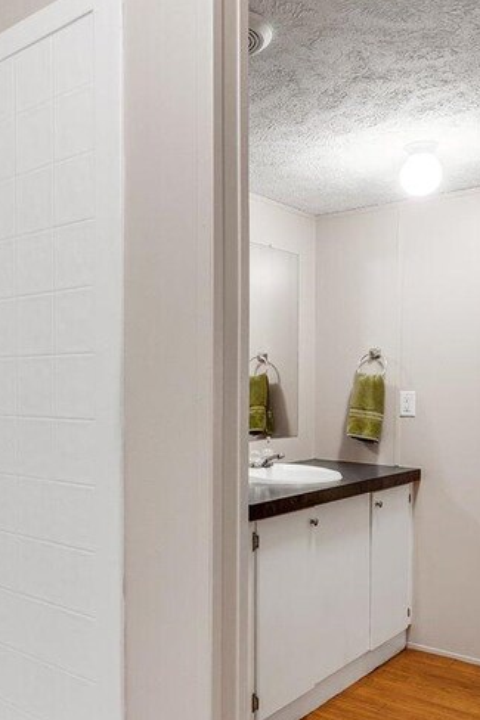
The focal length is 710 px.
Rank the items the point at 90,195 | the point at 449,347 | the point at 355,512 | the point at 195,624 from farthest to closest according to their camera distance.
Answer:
the point at 449,347 > the point at 355,512 > the point at 90,195 > the point at 195,624

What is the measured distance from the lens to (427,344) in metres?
3.37

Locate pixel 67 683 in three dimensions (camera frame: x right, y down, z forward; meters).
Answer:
(-0.29, 0.54, 1.12)

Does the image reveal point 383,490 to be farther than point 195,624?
Yes

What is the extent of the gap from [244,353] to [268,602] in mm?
1415

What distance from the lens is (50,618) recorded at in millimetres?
1146

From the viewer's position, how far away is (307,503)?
2.38 meters

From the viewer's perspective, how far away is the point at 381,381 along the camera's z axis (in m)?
3.41

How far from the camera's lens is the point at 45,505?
1.17 metres

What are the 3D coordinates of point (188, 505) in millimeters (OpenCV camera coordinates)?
(-74, 209, 996)

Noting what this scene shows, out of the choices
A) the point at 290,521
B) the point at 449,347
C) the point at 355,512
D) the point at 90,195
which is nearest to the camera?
the point at 90,195

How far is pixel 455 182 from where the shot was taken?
3.24 metres

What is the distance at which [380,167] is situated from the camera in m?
2.94

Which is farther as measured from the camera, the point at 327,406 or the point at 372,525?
the point at 327,406

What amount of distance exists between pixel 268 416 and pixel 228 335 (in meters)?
2.25

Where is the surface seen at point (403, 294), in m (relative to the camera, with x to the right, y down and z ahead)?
(0.73, -0.28, 3.44)

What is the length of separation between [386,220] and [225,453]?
8.87 feet

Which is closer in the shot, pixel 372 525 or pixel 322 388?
pixel 372 525

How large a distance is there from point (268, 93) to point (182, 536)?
1.61 metres

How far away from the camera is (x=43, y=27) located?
1.23 metres

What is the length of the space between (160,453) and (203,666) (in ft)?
1.01

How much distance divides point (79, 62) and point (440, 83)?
1340mm

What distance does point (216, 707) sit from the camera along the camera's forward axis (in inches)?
38.0
